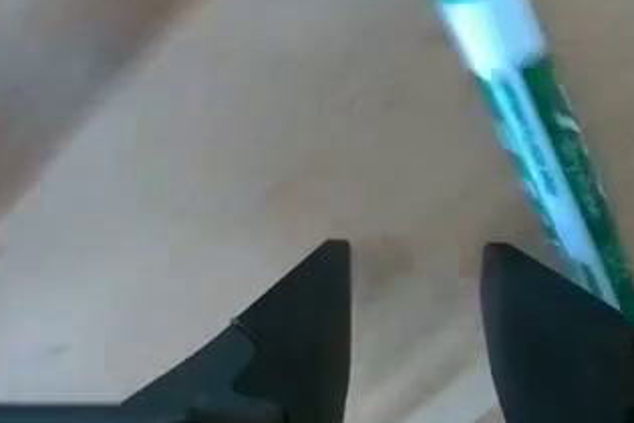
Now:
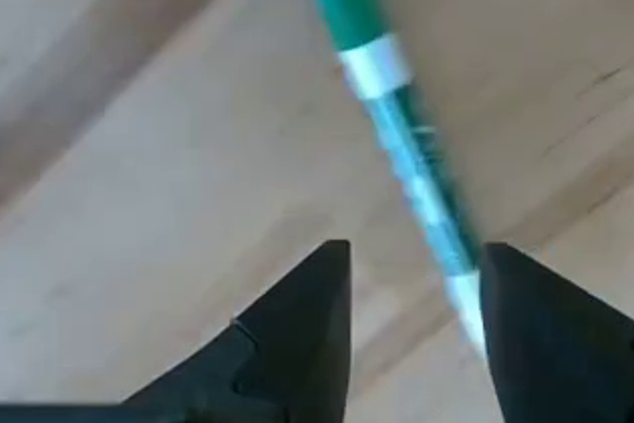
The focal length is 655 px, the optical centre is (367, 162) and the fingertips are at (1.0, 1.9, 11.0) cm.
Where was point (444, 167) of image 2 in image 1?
[591, 182]
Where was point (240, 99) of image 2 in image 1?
[297, 74]
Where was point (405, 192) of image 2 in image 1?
[532, 213]
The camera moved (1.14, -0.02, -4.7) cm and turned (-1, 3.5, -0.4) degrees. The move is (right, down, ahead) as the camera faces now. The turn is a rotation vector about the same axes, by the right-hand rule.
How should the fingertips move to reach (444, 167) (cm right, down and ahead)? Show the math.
Same point in image 1: (591, 182)
Lens distortion: small
Corrected for the turn = (591, 182) rotated by (1, -3.5, 0.4) degrees = (547, 172)
Disparity in x = 547 - 444 = 103 px
Pixels from centre = 547 - 367 = 180 px
Depth = (focal length × move right - pixels from centre × move ahead) / disparity = (655 × 1.14 - 180 × (-4.7)) / 103 = (746.7 - (-846)) / 103 = 1592.7 / 103 = 15.5 cm
Right of the camera = (x - centre x) × depth / focal length = (444 - 367) × 15.5 / 655 = 1.8 cm
Down from the camera = (y - centre y) × depth / focal length = (167 - 162) × 15.5 / 655 = 0.1 cm
Offset = (right, down, depth) - fingertips = (1.8, 0.1, 15.5) - (1.0, 1.9, 11.0) = (0.8, -1.8, 4.5) cm
If I closed now, would that point be between the fingertips? no
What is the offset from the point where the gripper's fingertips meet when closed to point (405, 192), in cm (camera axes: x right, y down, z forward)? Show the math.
Same point in image 1: (532, 213)
Lens distortion: small
Corrected for the turn = (532, 213) rotated by (1, -3.5, 0.4) degrees = (490, 202)
Disparity in x = 490 - 405 = 85 px
Pixels from centre = 490 - 367 = 123 px
Depth = (focal length × move right - pixels from centre × move ahead) / disparity = (655 × 1.14 - 123 × (-4.7)) / 85 = (746.7 - (-578.1)) / 85 = 1324.8 / 85 = 15.6 cm
Right of the camera = (x - centre x) × depth / focal length = (405 - 367) × 15.6 / 655 = 0.9 cm
Down from the camera = (y - centre y) × depth / focal length = (192 - 162) × 15.6 / 655 = 0.7 cm
Offset = (right, down, depth) - fingertips = (0.9, 0.7, 15.6) - (1.0, 1.9, 11.0) = (-0.1, -1.2, 4.6) cm
If I closed now, would that point be between the fingertips? no
